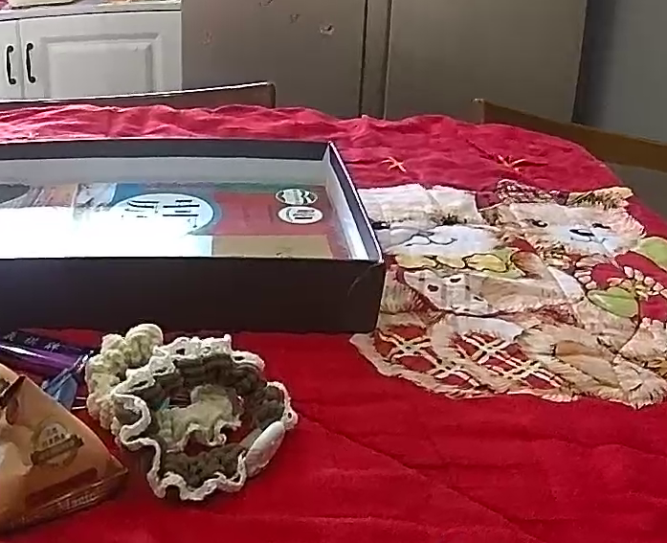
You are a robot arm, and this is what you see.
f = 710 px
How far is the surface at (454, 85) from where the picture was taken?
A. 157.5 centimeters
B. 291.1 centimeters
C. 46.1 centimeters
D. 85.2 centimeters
A

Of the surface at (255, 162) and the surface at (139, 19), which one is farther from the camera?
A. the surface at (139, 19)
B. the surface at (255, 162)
A

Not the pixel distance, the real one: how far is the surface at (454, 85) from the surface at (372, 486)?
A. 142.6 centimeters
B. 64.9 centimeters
A

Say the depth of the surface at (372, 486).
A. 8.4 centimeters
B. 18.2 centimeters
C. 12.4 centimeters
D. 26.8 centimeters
D

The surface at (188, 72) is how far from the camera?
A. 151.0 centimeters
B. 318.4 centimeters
A

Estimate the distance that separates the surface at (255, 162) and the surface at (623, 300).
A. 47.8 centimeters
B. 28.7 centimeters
B

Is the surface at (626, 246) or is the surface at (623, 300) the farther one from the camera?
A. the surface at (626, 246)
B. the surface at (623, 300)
A

